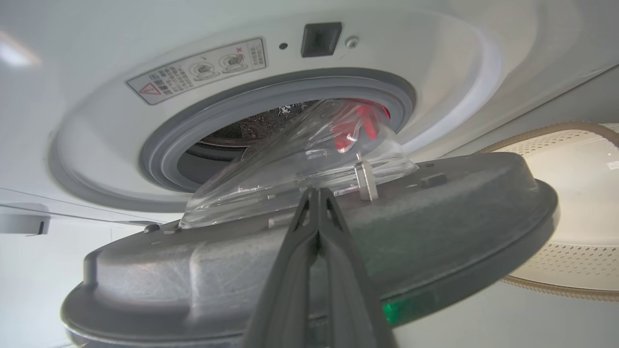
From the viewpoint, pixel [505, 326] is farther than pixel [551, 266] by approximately eight centimetres.
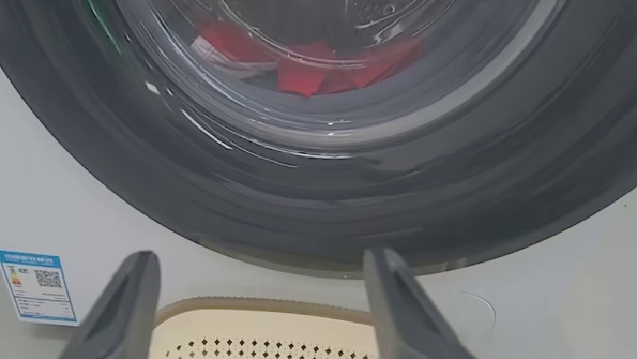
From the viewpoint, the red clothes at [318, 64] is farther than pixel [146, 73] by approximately six centimetres.
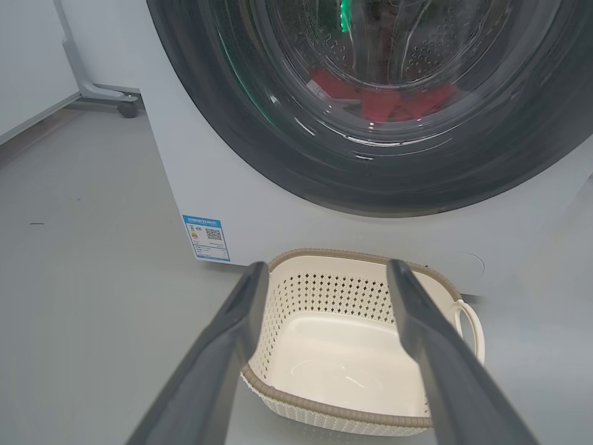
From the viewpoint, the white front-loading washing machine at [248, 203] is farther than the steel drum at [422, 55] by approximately thirteen centimetres.
